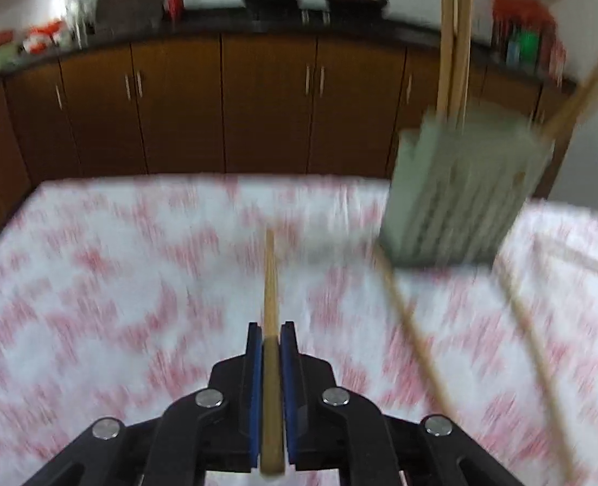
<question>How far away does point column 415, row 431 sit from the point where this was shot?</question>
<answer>About 2.6 inches from the camera.</answer>
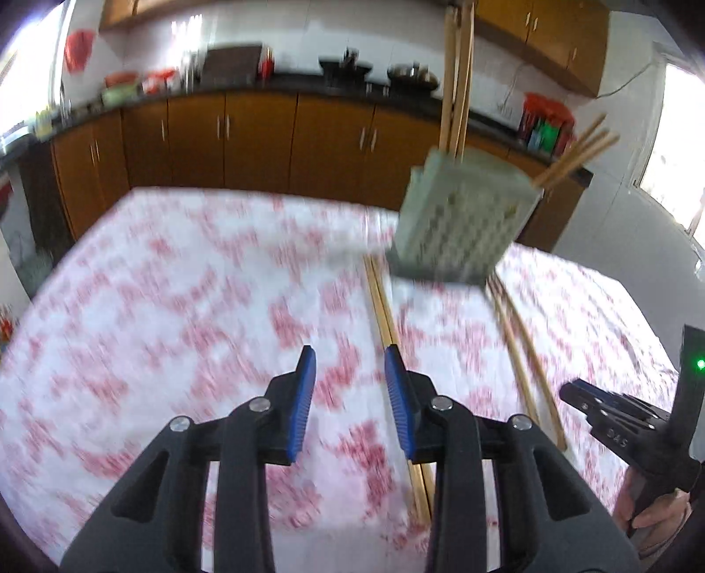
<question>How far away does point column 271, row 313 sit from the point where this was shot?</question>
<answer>About 8.8 inches from the camera.</answer>
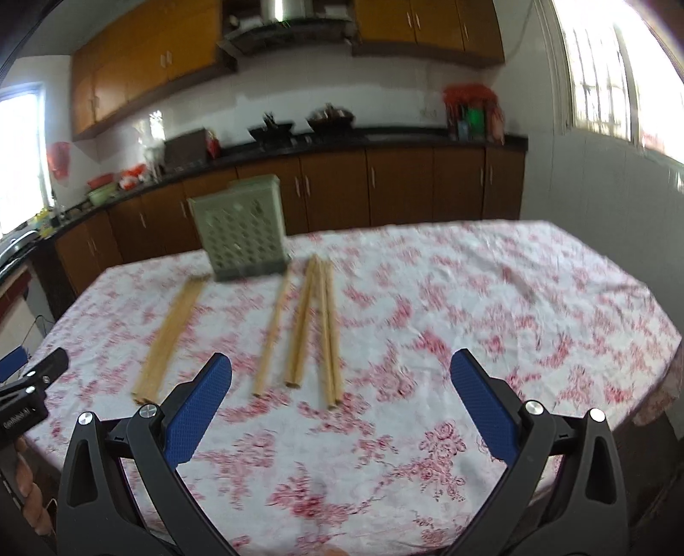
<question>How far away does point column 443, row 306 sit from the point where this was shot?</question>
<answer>About 12.1 inches from the camera.</answer>
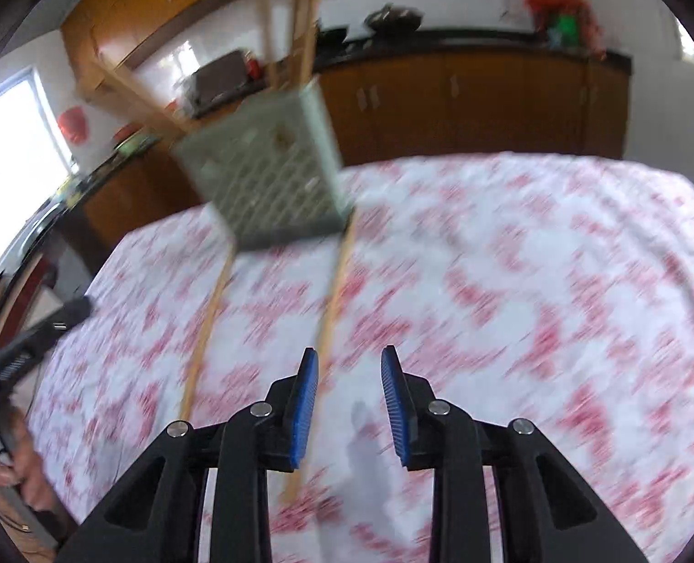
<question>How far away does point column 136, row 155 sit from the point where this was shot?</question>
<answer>About 53.6 inches from the camera.</answer>
